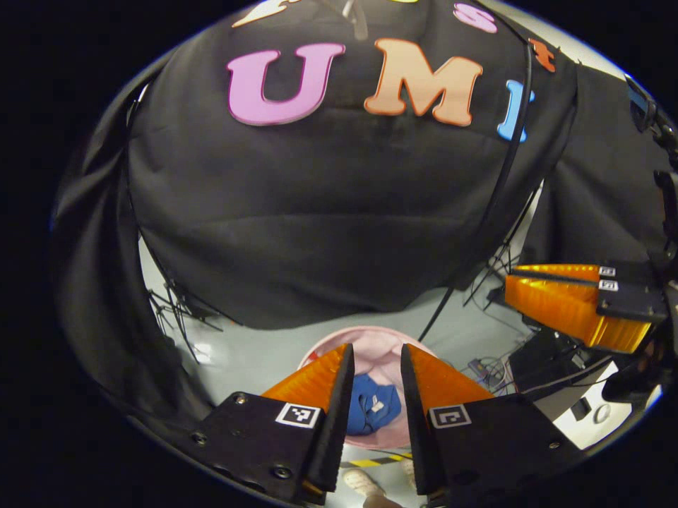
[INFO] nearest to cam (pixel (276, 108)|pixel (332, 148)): Pixel (276, 108)
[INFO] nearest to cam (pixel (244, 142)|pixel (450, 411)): Pixel (450, 411)
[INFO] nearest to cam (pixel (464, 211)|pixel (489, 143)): Pixel (489, 143)
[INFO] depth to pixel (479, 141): 0.466 meters
